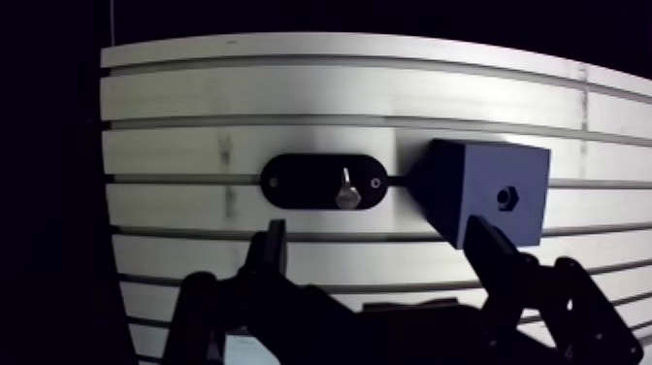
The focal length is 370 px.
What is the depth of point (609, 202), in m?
0.310
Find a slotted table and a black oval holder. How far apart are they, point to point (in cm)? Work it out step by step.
Slotted table: pixel (290, 96), depth: about 29.8 cm
Black oval holder: pixel (323, 182), depth: about 29.6 cm
Difference in the image plane: about 7.5 cm
Depth difference = 29.8 - 29.6 = 0.2 cm
Distance = sqrt(difference in the image plane^2 + depth difference^2) = sqrt(7.5^2 + 0.2^2) = 7.5 cm
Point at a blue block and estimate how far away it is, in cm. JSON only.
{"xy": [489, 189], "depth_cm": 23.9}
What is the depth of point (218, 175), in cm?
31.6
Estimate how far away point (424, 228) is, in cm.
31.7
